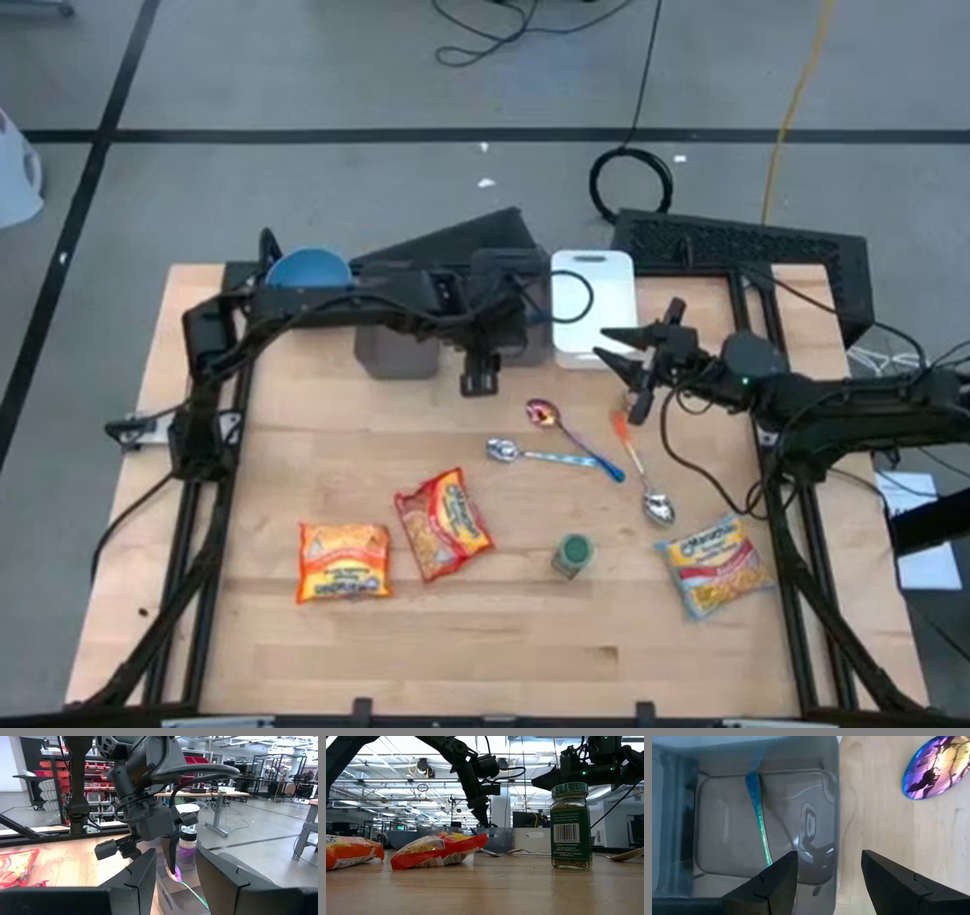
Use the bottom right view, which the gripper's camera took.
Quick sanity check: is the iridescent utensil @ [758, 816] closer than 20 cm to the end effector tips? Yes.
